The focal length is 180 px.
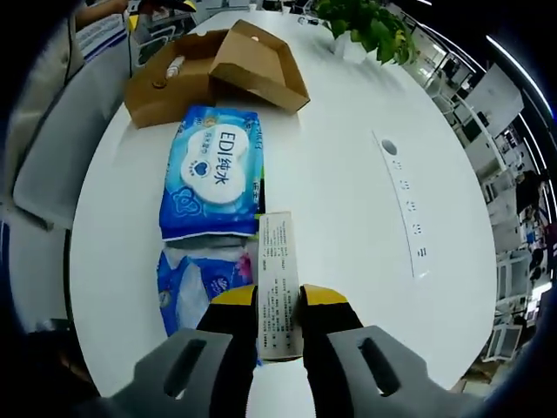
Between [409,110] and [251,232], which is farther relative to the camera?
[409,110]

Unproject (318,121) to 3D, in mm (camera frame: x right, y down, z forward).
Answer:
(71, -151, 301)

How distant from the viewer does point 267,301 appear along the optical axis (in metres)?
0.104

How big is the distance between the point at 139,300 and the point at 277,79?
426 mm

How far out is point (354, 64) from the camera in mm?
473

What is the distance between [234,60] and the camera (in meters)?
0.235

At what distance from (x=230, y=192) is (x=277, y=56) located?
0.416 meters

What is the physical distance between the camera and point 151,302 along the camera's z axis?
15.7 cm

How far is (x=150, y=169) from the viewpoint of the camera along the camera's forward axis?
0.219 metres

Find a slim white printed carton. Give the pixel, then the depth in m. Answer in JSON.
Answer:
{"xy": [278, 283], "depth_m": 0.113}

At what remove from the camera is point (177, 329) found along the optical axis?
10.7 centimetres

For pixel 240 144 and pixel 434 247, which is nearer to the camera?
pixel 240 144

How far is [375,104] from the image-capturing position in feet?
1.215

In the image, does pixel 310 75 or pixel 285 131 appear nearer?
pixel 285 131

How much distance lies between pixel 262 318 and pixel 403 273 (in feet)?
0.772

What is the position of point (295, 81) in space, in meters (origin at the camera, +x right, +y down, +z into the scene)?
(0.030, -0.234, 0.288)

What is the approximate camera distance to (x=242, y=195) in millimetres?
185

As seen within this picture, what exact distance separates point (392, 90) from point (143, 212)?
75.0 centimetres
